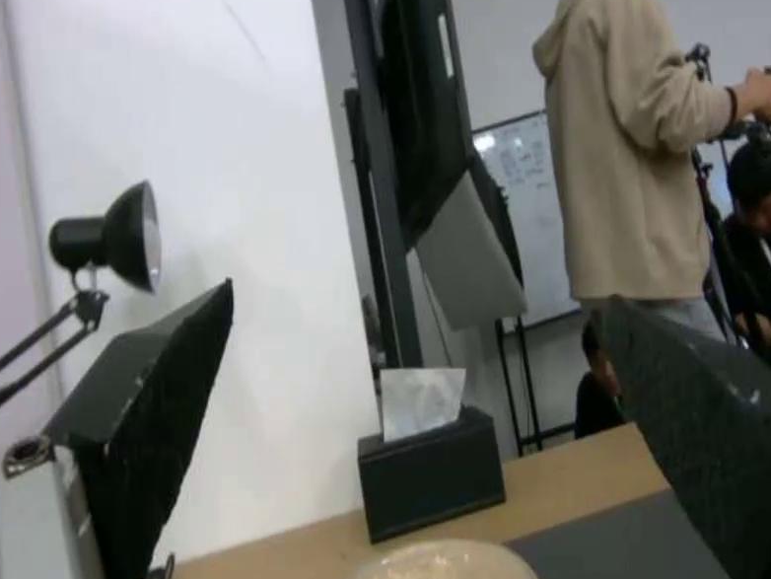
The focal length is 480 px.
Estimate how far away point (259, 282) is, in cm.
85.8
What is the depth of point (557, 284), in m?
2.84
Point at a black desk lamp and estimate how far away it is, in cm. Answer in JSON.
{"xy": [118, 242], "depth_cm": 65.5}
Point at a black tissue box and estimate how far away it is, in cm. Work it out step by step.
Position in the image: (437, 475)
Edge pixels: (362, 492), (498, 450)
Size in the image = sqrt((498 - 362)**2 + (492 - 450)**2) = 142 px
Real size ~ 19.4 cm
Depth = focal length * real size / size in the image = 480 * 19.4 / 142 = 65.6 cm
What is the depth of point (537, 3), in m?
3.00
